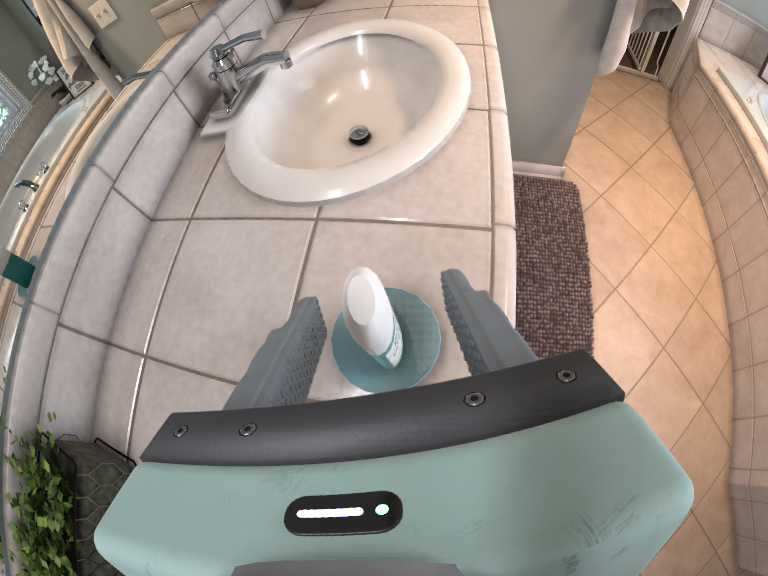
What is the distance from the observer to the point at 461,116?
422 mm

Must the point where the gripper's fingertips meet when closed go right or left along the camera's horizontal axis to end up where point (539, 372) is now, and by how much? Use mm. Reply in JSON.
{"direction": "right", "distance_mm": 35}

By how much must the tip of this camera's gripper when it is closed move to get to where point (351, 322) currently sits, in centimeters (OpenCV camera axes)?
(-2.0, 1.3, 3.1)

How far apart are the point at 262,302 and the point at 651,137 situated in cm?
202.1

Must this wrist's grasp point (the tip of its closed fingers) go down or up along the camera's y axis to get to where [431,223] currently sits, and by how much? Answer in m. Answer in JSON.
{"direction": "up", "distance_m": 0.080}

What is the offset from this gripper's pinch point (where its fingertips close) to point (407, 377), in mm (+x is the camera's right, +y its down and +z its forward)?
(23, 73, 120)

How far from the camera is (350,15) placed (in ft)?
2.003

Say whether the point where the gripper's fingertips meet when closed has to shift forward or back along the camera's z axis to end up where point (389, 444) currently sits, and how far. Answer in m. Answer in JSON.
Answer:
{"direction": "back", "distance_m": 0.127}

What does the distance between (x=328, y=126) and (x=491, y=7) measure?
614 mm

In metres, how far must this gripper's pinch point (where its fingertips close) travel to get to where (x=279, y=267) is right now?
0.230

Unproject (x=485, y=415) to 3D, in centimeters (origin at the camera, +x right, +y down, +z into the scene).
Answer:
(1.9, 2.4, 6.0)

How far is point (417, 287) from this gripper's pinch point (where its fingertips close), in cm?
16.5

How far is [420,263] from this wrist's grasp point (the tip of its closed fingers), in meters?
0.178

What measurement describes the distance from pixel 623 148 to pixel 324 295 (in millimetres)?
1729

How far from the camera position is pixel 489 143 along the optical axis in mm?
406

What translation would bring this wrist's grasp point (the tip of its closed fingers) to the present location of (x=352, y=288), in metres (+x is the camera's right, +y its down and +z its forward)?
(-0.019, -0.008, 0.035)

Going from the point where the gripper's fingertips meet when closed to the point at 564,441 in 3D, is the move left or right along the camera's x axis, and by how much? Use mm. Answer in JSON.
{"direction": "right", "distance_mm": 31}

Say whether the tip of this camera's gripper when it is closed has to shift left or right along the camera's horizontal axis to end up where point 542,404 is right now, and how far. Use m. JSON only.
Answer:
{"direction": "right", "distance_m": 0.032}

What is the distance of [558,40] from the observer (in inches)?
28.87

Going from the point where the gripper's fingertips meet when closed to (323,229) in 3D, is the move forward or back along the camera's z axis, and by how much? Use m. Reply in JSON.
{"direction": "forward", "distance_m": 0.204}
